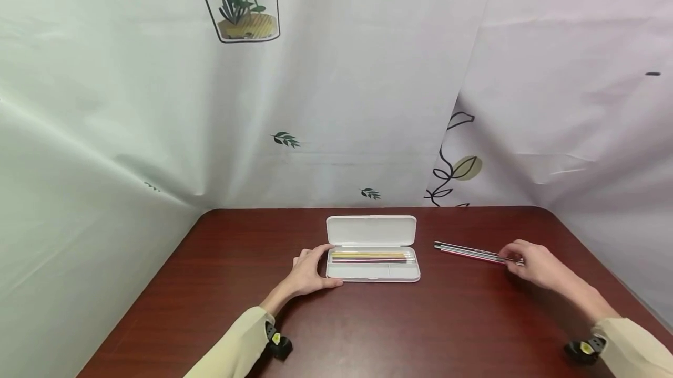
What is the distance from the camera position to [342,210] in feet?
2.490

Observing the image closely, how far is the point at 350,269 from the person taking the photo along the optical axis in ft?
1.784

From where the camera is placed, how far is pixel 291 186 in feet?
2.177

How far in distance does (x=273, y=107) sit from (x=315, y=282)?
1.324 ft

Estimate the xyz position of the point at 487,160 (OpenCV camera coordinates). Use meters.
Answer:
(0.356, -0.078, 0.590)

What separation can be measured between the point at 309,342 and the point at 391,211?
1.430 feet

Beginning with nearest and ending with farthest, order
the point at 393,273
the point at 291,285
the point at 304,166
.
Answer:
the point at 291,285, the point at 393,273, the point at 304,166

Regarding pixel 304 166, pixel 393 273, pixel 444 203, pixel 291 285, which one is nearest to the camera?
pixel 291 285

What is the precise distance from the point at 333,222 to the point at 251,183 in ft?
0.872

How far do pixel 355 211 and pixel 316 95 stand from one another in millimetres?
407

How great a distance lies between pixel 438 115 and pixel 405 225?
0.273 m

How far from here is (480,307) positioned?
0.463 meters

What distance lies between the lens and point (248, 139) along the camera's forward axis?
1.819 ft

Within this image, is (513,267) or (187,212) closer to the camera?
(513,267)

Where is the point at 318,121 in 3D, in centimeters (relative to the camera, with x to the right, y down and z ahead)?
(-5.0, -16.1, 51.9)

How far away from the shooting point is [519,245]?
0.483m

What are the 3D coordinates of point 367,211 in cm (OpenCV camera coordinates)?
(8.1, 7.6, 74.9)

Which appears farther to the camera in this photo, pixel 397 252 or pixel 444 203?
pixel 444 203

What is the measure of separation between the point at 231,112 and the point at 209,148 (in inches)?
4.62

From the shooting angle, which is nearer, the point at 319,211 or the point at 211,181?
the point at 211,181

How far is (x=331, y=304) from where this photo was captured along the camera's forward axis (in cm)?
48.7

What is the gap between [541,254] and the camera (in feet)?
1.432

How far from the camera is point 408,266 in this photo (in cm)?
53.7
